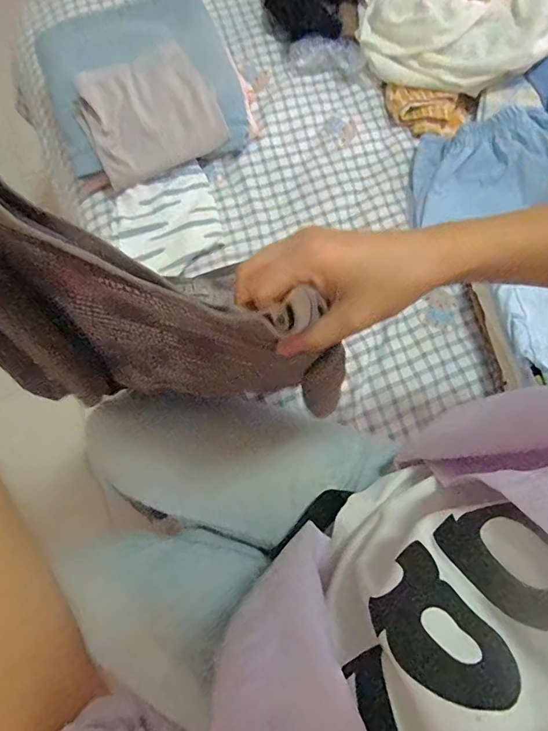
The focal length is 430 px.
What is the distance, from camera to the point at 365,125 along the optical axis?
65.9 cm

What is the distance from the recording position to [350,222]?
2.005 ft

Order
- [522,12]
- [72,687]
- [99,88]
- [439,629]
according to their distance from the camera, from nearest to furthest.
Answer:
[439,629] → [72,687] → [99,88] → [522,12]

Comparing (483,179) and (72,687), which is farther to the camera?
(483,179)

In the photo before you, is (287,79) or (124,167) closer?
(124,167)

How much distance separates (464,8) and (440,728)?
0.805 metres

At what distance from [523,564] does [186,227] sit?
52.0 cm

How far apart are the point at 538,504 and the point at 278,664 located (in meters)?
0.137

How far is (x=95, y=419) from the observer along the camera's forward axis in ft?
1.544

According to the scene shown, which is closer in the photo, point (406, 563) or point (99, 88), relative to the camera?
point (406, 563)

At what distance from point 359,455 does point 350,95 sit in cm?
56.9

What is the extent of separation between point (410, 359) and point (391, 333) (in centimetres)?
4.0

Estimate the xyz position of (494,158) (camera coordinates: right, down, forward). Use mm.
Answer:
(301, -282, 591)

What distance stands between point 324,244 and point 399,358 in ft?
1.189

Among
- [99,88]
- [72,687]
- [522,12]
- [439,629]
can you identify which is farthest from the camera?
[522,12]

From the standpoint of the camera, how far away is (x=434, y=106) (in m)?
0.641

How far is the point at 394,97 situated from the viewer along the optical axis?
0.662 m

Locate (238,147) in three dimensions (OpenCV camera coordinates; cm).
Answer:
(-4.9, -30.5, 60.8)

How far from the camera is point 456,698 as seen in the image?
0.151 meters

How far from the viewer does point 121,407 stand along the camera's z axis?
1.553 ft

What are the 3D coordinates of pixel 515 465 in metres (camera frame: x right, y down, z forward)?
(0.150, 0.062, 0.269)

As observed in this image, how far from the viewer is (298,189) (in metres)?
0.614

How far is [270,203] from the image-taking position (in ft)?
1.984
